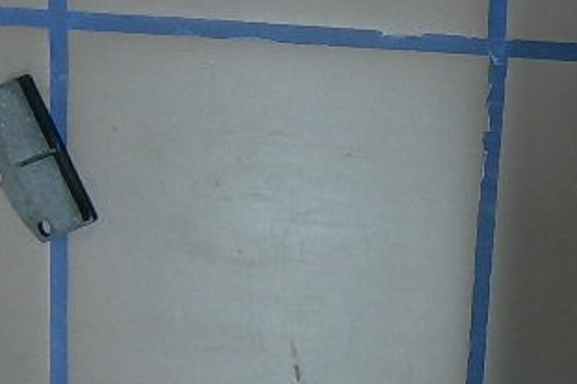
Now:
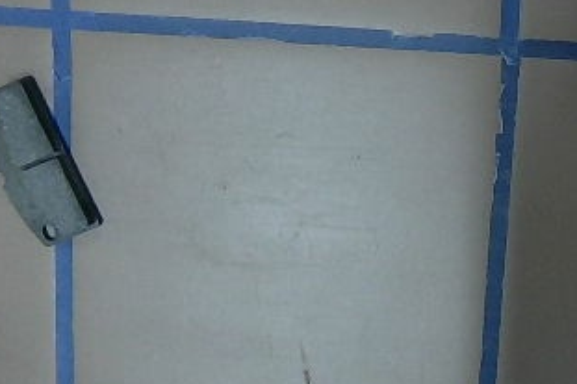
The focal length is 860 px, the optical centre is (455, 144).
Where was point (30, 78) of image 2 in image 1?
[27, 77]
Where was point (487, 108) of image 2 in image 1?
[474, 107]
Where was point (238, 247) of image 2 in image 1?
[230, 244]
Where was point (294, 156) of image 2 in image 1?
[285, 154]
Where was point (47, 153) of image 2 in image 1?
[43, 150]
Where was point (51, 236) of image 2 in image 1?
[46, 232]
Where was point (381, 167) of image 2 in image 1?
[370, 165]
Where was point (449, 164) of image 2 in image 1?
[438, 162]
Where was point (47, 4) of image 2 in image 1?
[44, 4]
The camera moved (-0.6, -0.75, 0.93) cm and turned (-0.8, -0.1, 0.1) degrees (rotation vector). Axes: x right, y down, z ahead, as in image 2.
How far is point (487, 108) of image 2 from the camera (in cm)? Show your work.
Same point in image 1: (474, 107)
Lens distortion: small
With the camera's turn undone = (474, 107) rotated by (0.8, 0.1, -0.1) degrees = (475, 95)
Disparity in y = 95 - 108 = -13 px
Pixels from centre = 95 - 144 = -49 px
Depth = (focal length × move down - pixels from centre × move ahead) / disparity = (860 × (-0.75) - (-49) × 0.93) / (-13) = (-645 - (-45.57)) / (-13) = -599.43 / (-13) = 46.1 cm
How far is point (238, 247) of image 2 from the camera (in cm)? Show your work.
Same point in image 1: (230, 244)
Lens distortion: small
With the camera's turn undone = (230, 244) rotated by (0.8, 0.1, -0.1) degrees = (232, 232)
Disparity in y = 232 - 247 = -15 px
Pixels from centre = 232 - 144 = 88 px
Depth = (focal length × move down - pixels from centre × move ahead) / disparity = (860 × (-0.75) - 88 × 0.93) / (-15) = (-645 - 81.84) / (-15) = -726.84 / (-15) = 48.5 cm
